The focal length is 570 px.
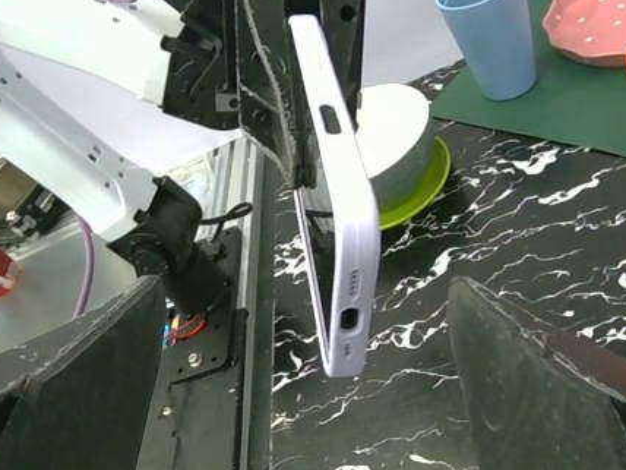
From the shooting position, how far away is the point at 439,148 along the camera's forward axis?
0.59 metres

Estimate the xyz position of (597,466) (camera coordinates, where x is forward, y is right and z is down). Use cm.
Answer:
(7.3, 3.6, 2.9)

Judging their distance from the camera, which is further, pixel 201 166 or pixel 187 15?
pixel 201 166

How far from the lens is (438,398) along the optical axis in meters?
0.44

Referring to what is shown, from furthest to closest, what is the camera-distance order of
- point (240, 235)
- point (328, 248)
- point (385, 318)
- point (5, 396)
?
point (240, 235)
point (385, 318)
point (328, 248)
point (5, 396)

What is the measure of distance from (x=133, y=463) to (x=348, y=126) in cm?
11.1

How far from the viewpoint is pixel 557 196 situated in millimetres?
509

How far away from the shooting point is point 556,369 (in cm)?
8.6

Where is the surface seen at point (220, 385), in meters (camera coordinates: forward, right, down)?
(0.546, -0.088, 0.142)

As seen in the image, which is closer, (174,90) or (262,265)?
(174,90)

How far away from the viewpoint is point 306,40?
228 millimetres

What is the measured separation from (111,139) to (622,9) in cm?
70.2

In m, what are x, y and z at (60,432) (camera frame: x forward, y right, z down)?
(0.089, -0.039, 0.030)

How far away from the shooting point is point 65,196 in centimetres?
50.2

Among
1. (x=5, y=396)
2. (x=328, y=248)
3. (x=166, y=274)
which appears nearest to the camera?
(x=5, y=396)

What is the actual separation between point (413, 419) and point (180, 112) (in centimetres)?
28.5

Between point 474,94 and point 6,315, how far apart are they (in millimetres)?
716

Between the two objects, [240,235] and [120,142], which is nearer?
[240,235]

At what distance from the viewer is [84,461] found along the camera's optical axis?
3.85 inches

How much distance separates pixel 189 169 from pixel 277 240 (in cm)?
28.0

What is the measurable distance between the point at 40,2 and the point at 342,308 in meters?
0.33

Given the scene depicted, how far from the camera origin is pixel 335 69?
0.829 ft

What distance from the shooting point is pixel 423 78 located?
0.74 metres
